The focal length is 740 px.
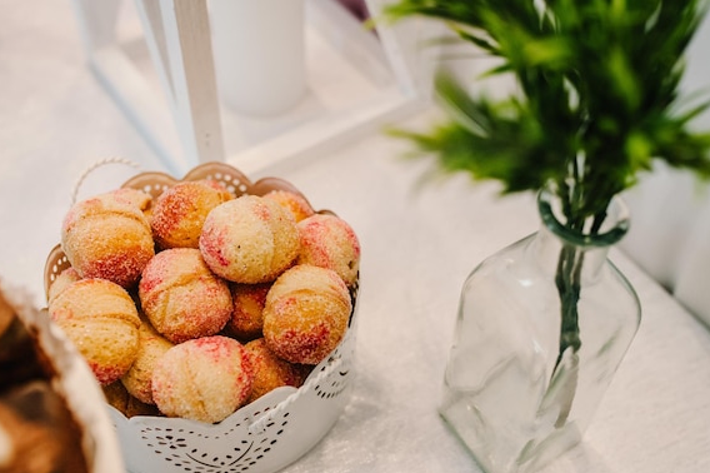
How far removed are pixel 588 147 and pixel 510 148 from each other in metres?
0.04

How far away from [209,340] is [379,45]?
637 millimetres

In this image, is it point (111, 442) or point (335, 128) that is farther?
point (335, 128)

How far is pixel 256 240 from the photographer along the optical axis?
0.55m

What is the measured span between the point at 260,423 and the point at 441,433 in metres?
0.20

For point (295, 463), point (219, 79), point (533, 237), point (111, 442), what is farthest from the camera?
point (219, 79)

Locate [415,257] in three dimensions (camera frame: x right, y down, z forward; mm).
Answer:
(68, 23, 826)

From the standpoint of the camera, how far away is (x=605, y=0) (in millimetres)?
341

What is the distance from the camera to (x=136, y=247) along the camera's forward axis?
57 centimetres

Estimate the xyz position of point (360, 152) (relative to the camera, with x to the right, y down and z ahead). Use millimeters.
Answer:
(7, -108, 941)

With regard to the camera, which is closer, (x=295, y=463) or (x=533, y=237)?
(x=533, y=237)

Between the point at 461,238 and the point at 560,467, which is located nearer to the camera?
the point at 560,467

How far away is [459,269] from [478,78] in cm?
41

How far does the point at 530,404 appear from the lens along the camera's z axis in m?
0.59

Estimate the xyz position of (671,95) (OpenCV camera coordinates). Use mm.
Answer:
(153, -68, 355)

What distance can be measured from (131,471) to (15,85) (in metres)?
0.61

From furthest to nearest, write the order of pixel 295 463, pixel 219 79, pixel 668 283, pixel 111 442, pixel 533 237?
1. pixel 219 79
2. pixel 668 283
3. pixel 295 463
4. pixel 533 237
5. pixel 111 442

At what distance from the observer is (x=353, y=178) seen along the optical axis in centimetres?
91

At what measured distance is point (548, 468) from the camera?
65 cm

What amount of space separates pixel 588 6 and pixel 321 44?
790 millimetres

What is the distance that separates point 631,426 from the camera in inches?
27.0

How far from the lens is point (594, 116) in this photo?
36 centimetres

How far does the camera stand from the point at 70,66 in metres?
1.04
